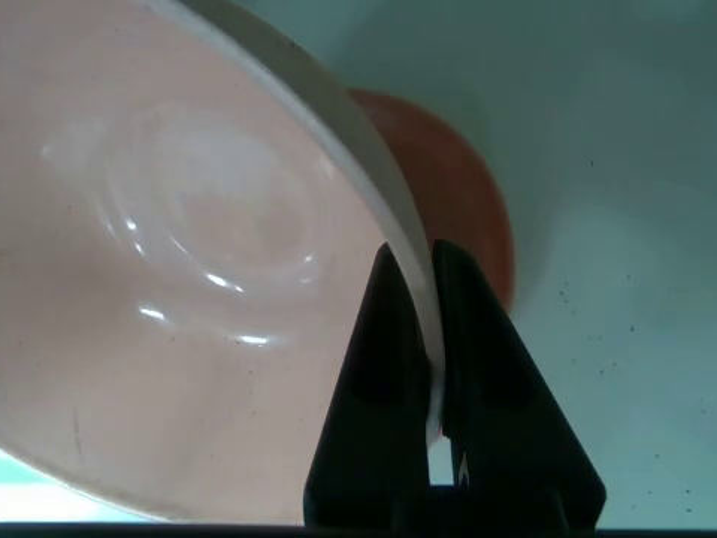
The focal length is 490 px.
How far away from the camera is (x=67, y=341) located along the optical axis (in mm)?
166

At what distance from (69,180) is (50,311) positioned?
0.144 feet

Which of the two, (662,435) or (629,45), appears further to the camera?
(629,45)

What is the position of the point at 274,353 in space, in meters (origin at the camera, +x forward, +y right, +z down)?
(0.166, -0.028, 0.028)

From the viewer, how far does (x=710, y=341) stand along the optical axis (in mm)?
155

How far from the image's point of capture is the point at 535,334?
17.2 centimetres

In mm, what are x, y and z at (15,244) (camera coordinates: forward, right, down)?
(156, -104, -8)

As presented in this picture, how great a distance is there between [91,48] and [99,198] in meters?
0.047

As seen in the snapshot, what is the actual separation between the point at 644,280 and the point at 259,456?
14.6 cm

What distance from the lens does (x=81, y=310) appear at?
0.167 meters

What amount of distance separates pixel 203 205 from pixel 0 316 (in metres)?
0.071

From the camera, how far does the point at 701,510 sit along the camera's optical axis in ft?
0.448

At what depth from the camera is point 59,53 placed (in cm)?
12.7

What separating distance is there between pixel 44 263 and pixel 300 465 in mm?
103

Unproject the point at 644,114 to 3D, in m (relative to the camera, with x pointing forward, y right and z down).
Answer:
(0.198, 0.120, -0.065)

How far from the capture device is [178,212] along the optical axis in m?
0.157

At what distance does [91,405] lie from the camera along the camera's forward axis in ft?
0.549

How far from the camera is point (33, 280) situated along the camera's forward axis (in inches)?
6.31

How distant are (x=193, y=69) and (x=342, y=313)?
0.252 ft
